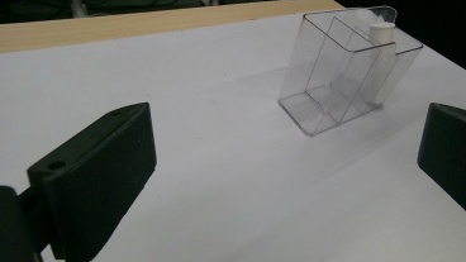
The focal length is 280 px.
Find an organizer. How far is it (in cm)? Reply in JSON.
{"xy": [355, 53], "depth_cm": 21.2}
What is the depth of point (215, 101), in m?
0.287
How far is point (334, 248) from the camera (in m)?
0.201
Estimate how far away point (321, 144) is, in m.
0.273
